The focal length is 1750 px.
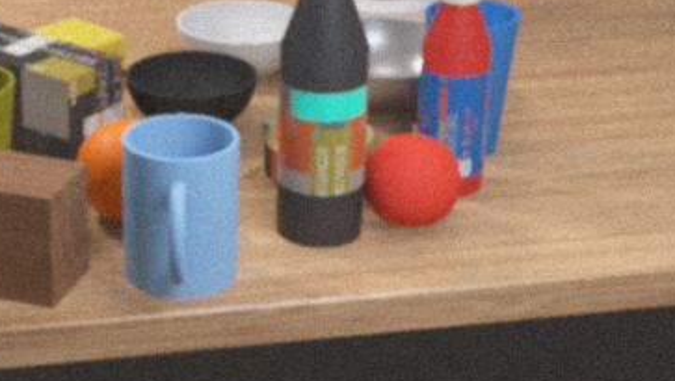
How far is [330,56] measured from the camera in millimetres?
1144

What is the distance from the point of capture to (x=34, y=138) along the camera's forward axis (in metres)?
1.31

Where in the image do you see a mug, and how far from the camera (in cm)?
[181,205], 107.2 cm

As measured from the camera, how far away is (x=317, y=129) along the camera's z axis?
116.5cm

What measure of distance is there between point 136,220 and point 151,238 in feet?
0.05

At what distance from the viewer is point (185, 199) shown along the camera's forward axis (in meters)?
1.08

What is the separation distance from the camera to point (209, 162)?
1095 mm

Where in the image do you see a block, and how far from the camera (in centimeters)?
(2, 223), 109.5 centimeters

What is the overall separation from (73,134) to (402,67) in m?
0.32

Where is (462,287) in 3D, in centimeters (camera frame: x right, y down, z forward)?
(8.1, 6.3, 116.1)

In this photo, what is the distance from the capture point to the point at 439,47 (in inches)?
48.85

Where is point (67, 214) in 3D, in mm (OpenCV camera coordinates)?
(-172, 16, 1110)

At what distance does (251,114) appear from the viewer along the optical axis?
141.4 centimetres

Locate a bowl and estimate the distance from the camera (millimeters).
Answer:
[237, 28], 1538 millimeters

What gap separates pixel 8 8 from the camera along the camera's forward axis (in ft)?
5.35
